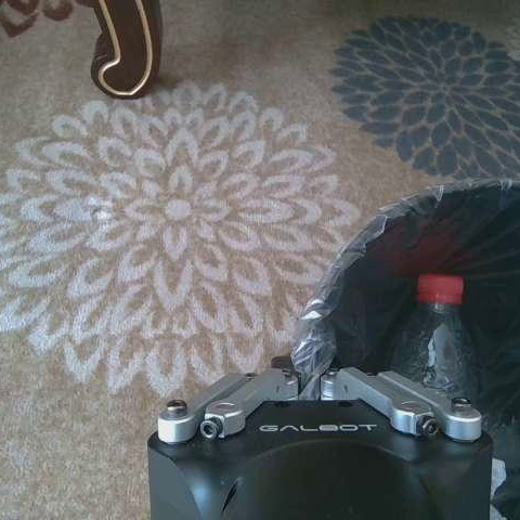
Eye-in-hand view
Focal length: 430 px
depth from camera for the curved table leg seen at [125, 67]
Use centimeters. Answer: 55.5 cm
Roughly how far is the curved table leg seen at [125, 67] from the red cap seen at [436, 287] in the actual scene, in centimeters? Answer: 50.8 cm
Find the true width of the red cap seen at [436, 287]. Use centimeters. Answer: 1.6 cm
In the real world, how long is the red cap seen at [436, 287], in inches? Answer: 1.0 in
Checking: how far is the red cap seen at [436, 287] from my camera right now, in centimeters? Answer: 24.2 cm
